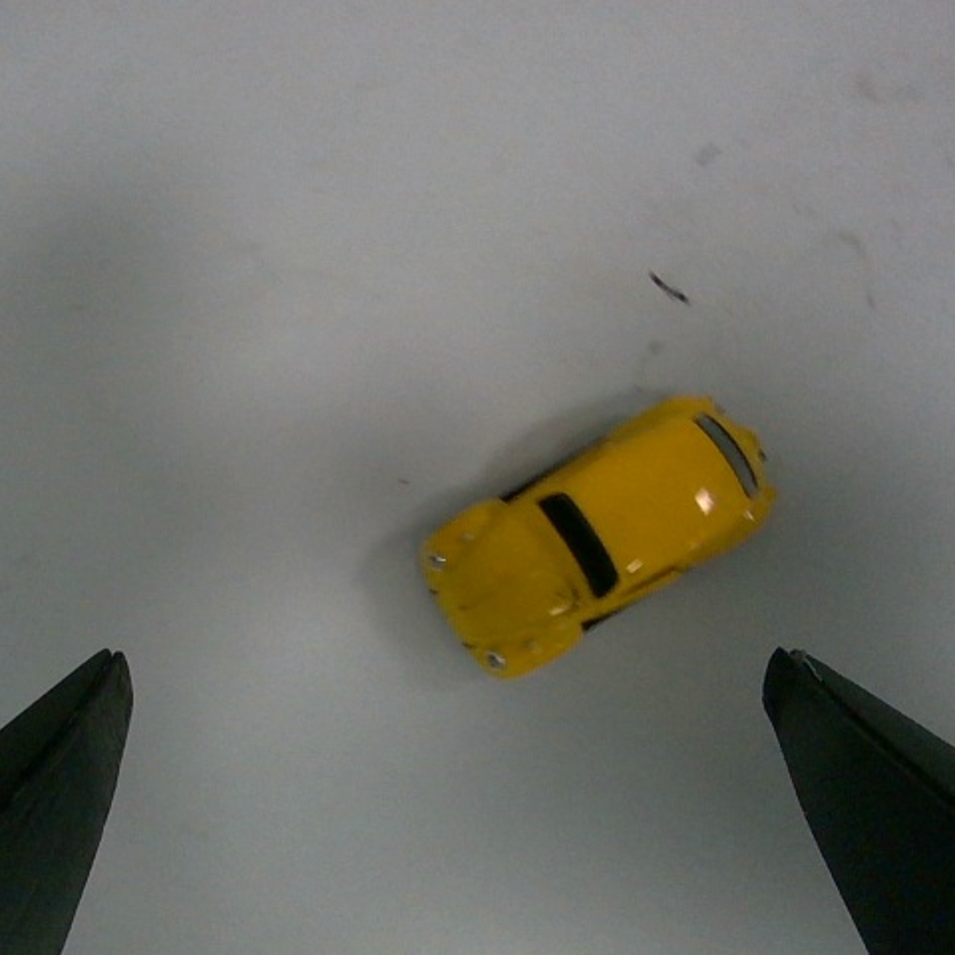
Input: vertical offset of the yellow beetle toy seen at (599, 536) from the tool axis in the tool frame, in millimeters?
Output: 39 mm down.
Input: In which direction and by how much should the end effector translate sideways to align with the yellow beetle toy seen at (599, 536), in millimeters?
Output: 49 mm right.
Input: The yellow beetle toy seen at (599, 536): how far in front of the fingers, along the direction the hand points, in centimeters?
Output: About 8.7 cm.
